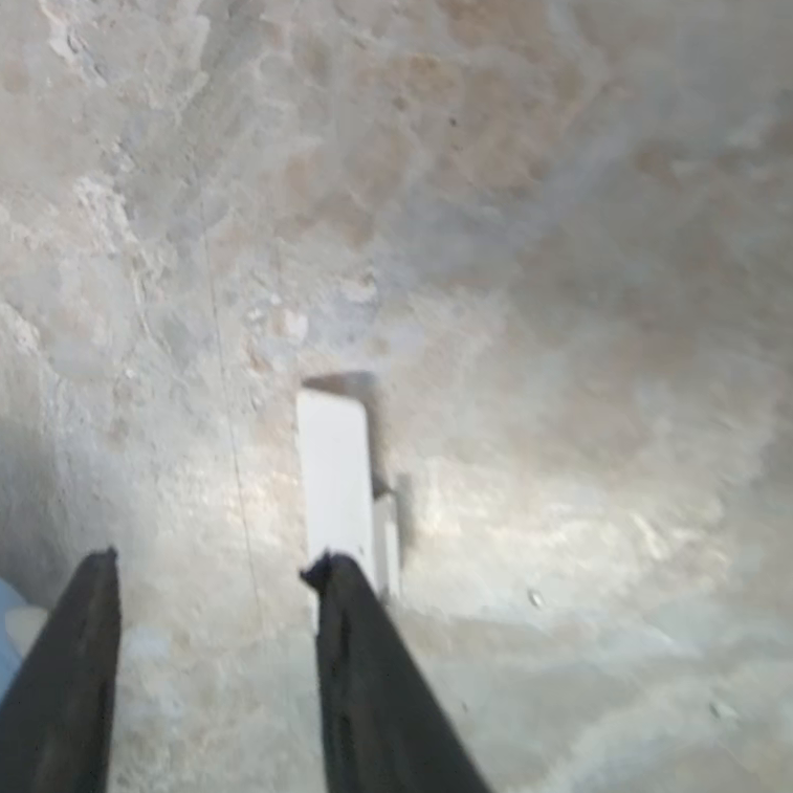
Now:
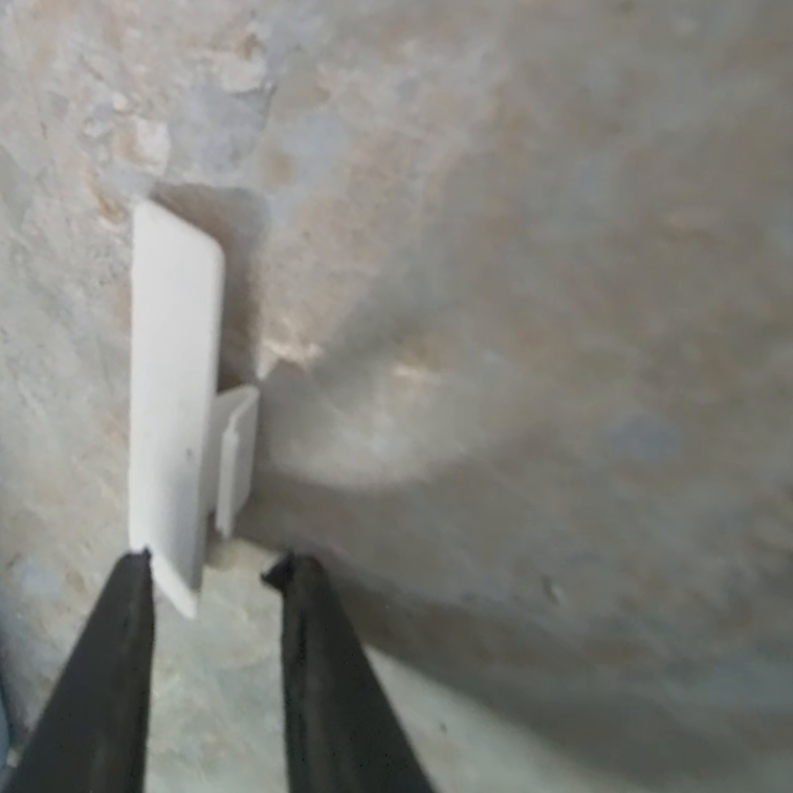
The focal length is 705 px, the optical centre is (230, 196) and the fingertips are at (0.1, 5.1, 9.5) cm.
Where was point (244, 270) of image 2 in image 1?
[374, 418]
